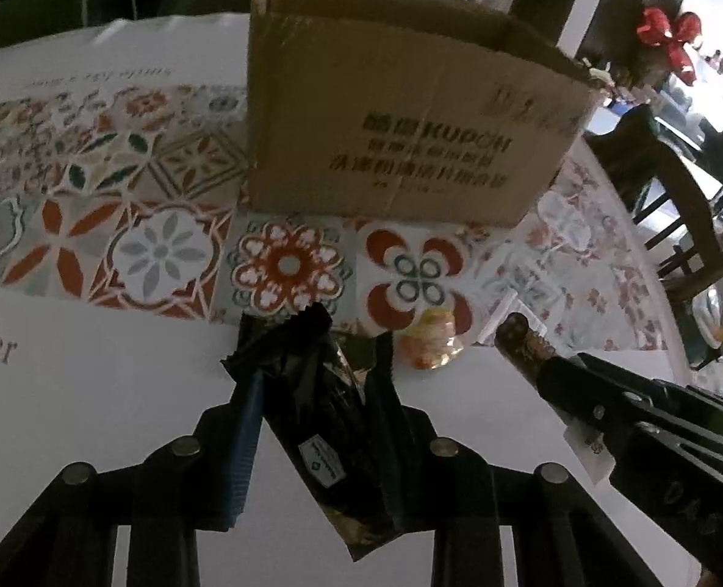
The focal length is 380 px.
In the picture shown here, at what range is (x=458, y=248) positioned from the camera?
28.6 centimetres

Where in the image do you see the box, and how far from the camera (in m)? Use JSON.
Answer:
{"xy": [397, 111], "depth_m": 0.198}

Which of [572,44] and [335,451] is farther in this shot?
[572,44]

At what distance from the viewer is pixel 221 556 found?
0.14m

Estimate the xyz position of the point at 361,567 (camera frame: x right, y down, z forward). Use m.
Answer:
(0.005, 0.142, 0.158)

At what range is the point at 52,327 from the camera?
18.1 centimetres

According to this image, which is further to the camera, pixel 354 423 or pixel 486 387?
pixel 486 387

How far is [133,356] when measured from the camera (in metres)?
0.19

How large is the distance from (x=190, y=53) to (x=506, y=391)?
527mm

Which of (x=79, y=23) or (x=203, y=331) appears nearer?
(x=203, y=331)

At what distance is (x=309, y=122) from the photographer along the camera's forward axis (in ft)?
0.65

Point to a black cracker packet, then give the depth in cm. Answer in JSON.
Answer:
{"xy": [318, 417], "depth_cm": 11.1}

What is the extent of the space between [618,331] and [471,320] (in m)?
0.16

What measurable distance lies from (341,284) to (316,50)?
145 mm

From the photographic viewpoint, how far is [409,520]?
0.07 metres

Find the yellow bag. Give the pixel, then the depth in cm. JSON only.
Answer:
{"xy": [431, 345], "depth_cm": 21.6}

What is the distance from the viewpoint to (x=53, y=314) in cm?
18.5

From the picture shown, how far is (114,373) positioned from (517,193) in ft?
1.00

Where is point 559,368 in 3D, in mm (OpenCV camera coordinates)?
(81, 31, 136)

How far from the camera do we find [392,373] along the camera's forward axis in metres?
0.22
